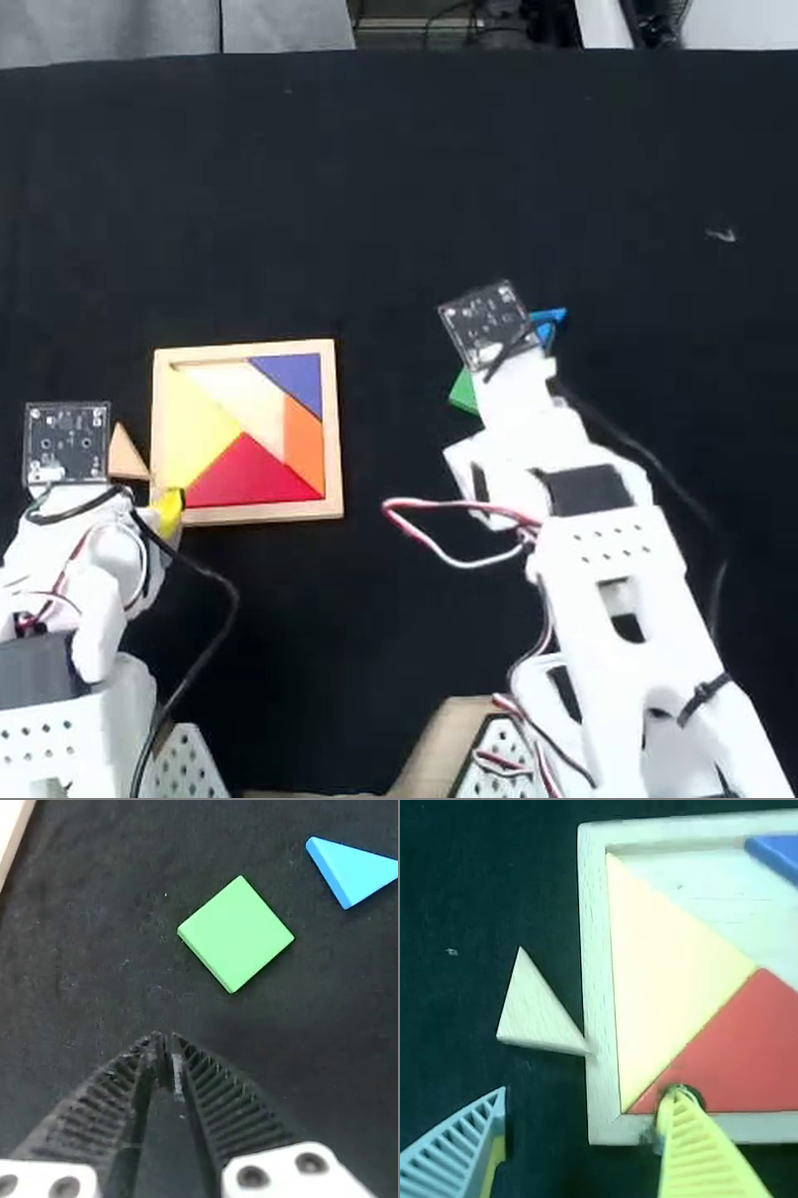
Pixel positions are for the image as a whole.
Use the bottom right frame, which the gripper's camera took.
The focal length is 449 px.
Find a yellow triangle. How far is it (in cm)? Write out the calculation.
Position in the image: (661, 987)
Edges: (614, 982), (749, 975)
Size in the image = √((749 − 614)² + (982 − 975)²) = 135 px
True size ≈ 4.5 cm
Distance = focal length × true size / size in the image = 449 × 4.5 / 135 = 15.0 cm
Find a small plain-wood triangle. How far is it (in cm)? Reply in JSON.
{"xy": [532, 1012], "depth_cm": 15.3}
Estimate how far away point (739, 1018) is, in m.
0.148
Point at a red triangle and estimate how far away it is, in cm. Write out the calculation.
Position in the image: (761, 1048)
Edges: (742, 985), (744, 1111)
Size in the image = √((744 − 742)² + (1111 − 985)²) = 126 px
True size ≈ 4.1 cm
Distance = focal length × true size / size in the image = 449 × 4.1 / 126 = 14.6 cm
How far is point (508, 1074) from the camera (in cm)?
15.5
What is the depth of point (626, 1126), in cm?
14.3
